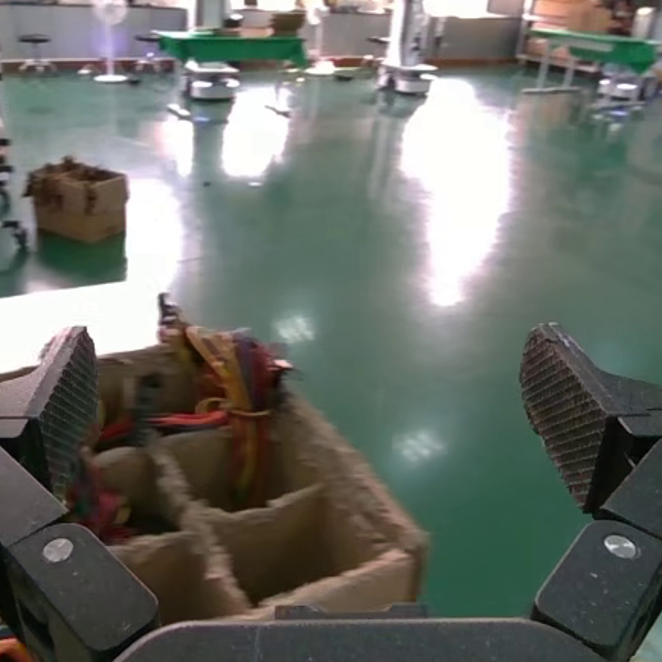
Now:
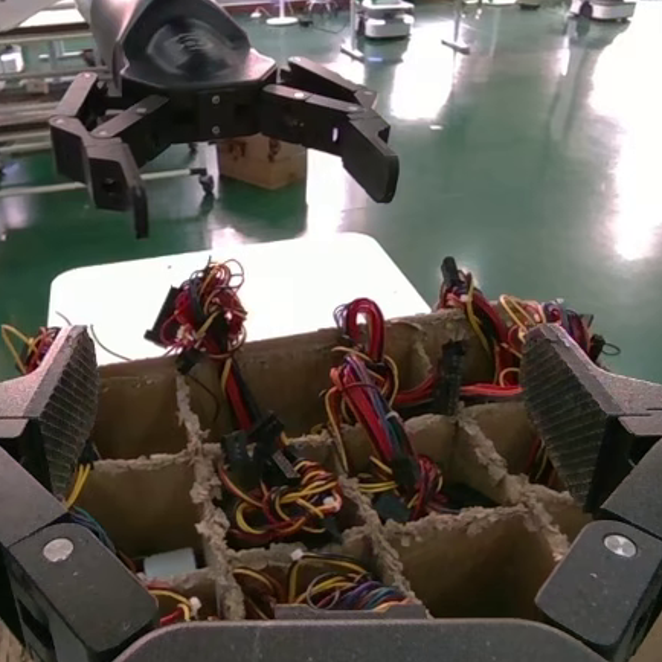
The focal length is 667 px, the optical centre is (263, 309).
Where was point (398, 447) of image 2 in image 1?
[80, 483]
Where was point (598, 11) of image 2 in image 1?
[402, 85]
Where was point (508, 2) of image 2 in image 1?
[326, 73]
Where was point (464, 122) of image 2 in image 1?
[286, 180]
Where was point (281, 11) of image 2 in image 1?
[109, 69]
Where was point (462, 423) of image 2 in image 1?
[153, 453]
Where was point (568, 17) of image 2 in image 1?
[376, 89]
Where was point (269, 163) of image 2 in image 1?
[86, 217]
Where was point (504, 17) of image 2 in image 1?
[322, 86]
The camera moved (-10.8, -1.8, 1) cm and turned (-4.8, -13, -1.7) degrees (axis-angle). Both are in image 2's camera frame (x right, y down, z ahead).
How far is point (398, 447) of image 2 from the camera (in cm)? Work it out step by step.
In image 1: (80, 483)
Lens distortion: small
Corrected for the turn = (80, 483) rotated by (4.8, 13, 1.7) degrees = (234, 416)
Shift in x = 234 - 398 = -164 px
Pixels from centre = 234 - 263 = -29 px
Depth = (focal length * move right - pixels from centre * move ahead) / shift = (667 * (-10.8) - (-29) * 1) / (-164) = (-7203.6 - (-29)) / (-164) = -7174.6 / (-164) = 43.7 cm
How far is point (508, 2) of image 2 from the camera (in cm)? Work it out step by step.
In image 1: (326, 73)
Lens distortion: small
Corrected for the turn = (326, 73) rotated by (4.8, 13, 1.7) degrees = (499, -2)
Shift in x = 499 - 508 = -9 px, too small to triangulate
Depth by eye ~ 683.2 cm
